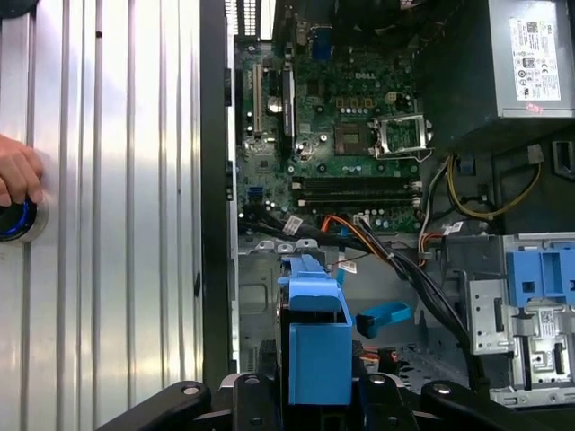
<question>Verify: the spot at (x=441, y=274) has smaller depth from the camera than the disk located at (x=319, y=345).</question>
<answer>no</answer>
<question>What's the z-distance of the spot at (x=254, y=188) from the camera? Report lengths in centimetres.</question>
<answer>42.6 centimetres</answer>
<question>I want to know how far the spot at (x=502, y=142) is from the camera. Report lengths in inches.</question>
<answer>15.4 inches</answer>
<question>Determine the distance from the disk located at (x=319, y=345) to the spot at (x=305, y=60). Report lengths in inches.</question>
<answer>16.4 inches</answer>
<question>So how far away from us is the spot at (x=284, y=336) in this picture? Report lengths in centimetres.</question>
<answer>12.0 centimetres</answer>
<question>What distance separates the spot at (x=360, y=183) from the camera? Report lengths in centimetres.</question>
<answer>43.6 centimetres</answer>
